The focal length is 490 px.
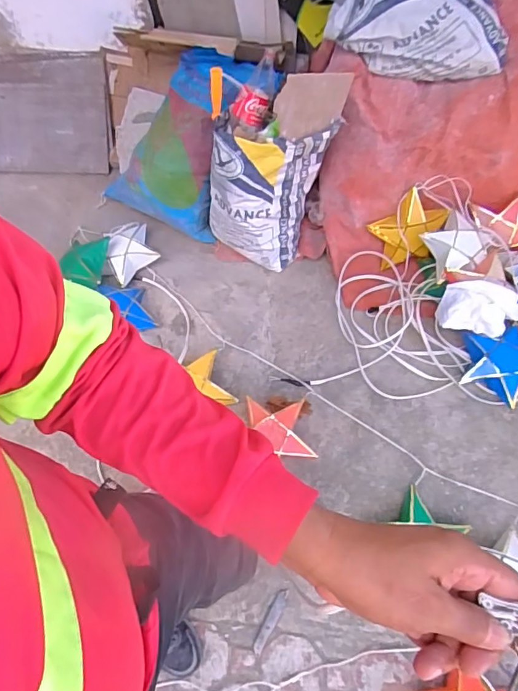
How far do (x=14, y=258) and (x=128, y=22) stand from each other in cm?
193.6

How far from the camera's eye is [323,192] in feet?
5.635

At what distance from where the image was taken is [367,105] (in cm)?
162.3

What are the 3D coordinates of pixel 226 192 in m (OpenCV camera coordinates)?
(-0.101, -0.462, 1.487)

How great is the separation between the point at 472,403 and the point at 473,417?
44mm

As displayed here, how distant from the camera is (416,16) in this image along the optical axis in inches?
56.01

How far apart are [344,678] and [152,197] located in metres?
1.481

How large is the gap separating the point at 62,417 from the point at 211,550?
397mm

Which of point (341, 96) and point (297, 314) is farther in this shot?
point (297, 314)

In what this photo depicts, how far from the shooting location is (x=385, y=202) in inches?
64.47

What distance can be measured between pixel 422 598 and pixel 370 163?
5.083 feet

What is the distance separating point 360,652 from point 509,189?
4.761 ft

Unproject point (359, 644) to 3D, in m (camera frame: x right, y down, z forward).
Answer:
(0.249, 0.749, 1.217)

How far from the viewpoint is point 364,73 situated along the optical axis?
1590 mm

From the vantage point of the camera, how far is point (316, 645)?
123.2 centimetres

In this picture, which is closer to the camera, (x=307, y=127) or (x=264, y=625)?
(x=264, y=625)

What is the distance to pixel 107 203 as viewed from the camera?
1813 millimetres

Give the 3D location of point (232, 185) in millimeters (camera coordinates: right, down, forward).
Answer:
(-80, -470, 1452)

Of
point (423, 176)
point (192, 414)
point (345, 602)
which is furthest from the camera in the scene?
point (423, 176)

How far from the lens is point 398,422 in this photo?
1474mm

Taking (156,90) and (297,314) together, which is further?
(156,90)

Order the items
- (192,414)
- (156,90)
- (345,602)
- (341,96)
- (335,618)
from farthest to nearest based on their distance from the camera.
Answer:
(156,90) > (341,96) > (335,618) > (192,414) > (345,602)

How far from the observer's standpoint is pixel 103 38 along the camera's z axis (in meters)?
1.821
